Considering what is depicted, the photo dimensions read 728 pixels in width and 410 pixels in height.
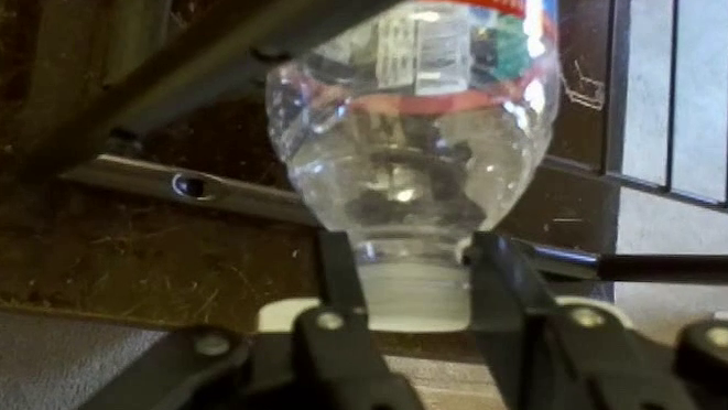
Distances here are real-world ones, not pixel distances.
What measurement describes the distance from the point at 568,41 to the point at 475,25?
33.8 centimetres

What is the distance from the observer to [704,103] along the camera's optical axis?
1.845 m

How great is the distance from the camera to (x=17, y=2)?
1.042 feet

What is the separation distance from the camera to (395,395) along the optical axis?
0.102 meters

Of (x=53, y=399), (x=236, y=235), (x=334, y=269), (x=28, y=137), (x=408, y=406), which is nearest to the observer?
(x=408, y=406)

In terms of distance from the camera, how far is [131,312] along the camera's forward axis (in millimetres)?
331

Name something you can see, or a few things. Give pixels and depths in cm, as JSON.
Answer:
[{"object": "bottle", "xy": [419, 72], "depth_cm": 16.5}]

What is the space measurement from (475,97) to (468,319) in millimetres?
46

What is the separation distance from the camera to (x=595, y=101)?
1.606ft

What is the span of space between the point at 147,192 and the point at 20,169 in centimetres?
5.2

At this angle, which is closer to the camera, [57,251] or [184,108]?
[184,108]

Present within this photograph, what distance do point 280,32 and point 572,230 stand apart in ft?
1.263

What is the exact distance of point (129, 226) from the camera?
333 millimetres

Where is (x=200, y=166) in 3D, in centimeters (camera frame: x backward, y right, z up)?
(-35.2, -7.2, 1.7)

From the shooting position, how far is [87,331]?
3.458 feet

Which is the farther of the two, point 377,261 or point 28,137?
point 28,137

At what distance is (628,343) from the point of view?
0.412ft

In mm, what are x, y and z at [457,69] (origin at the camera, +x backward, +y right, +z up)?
(-165, 18, 27)
